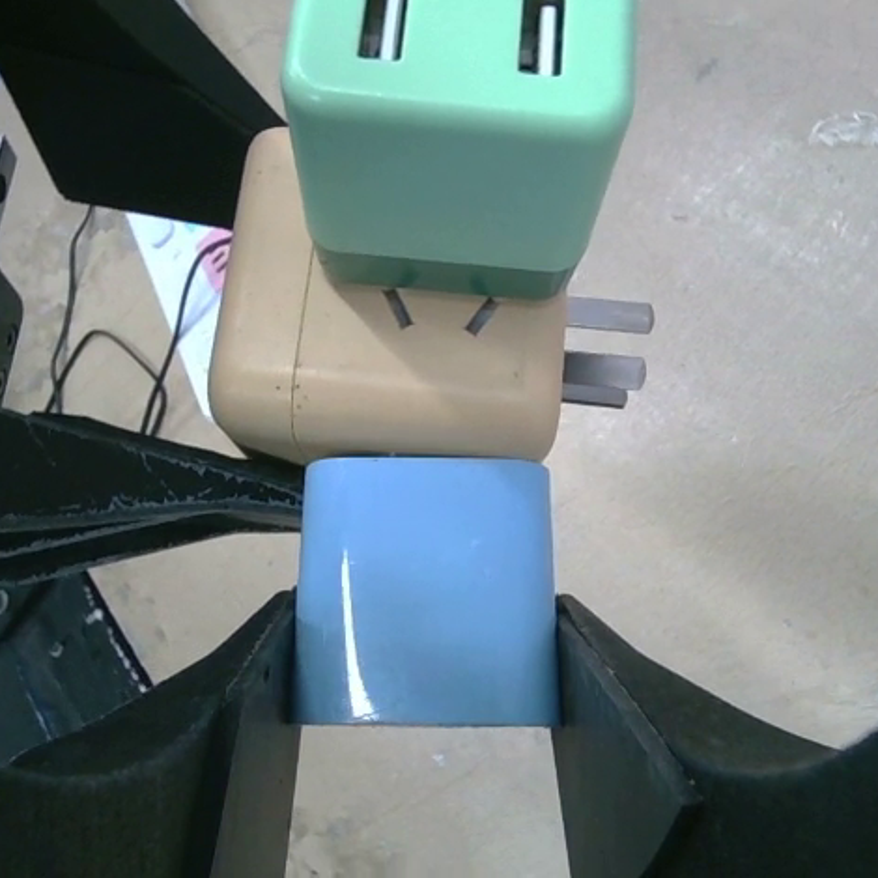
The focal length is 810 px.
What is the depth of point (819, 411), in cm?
27.4
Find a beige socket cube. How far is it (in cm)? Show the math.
Pixel: (339, 382)
Edge pixels: (224, 284), (563, 342)
Size in pixels = √((563 - 224)² + (342 - 284)²) = 344 px
True size ≈ 5.6 cm
Distance from the camera = focal length × true size / size in pixels = 810 × 5.6 / 344 = 13.2 cm
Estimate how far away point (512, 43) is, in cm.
9.1
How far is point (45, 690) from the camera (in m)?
0.425
